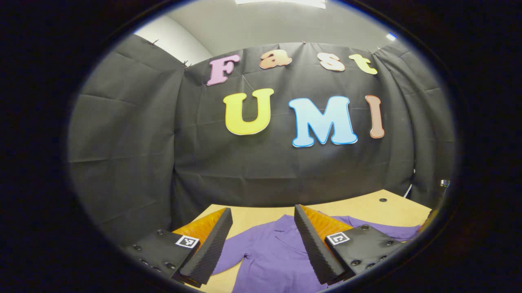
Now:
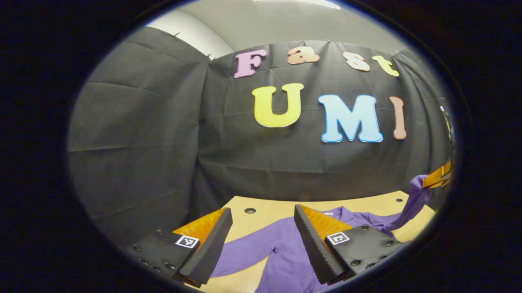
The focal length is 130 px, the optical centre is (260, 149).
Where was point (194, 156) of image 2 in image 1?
[171, 166]
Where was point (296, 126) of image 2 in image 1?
[267, 132]
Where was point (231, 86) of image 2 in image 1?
[203, 94]
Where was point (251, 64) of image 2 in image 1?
[224, 71]
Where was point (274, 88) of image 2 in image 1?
[244, 95]
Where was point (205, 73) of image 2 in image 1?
[180, 81]
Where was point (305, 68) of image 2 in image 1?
[277, 72]
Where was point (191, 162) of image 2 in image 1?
[168, 172]
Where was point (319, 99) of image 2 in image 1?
[290, 103]
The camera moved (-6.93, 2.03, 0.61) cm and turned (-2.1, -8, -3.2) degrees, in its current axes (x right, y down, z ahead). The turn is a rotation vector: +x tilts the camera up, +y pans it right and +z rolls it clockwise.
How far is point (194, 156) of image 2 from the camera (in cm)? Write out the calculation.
Match in image 1: (171, 166)
Lens distortion: too large to triangulate
Depth by eye ≈ 105.8 cm
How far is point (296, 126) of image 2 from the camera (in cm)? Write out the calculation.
Match in image 1: (267, 132)
Lens distortion: small
With the camera's turn undone = (267, 132) rotated by (2.1, 8, 3.2) degrees = (287, 128)
Disparity in x = 287 - 296 = -9 px, too small to triangulate
Depth by eye ≈ 77.0 cm
